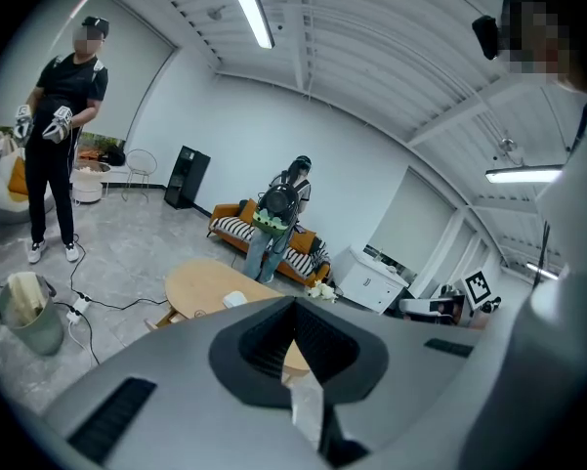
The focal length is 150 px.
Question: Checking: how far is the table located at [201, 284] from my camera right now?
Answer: approximately 29.1 inches

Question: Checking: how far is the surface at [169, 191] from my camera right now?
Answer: approximately 79.6 inches

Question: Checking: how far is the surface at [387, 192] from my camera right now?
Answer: approximately 83.4 inches

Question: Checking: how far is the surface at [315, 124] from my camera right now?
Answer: approximately 78.0 inches

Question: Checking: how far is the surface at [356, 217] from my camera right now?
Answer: approximately 89.2 inches

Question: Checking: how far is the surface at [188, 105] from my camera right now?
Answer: approximately 74.7 inches

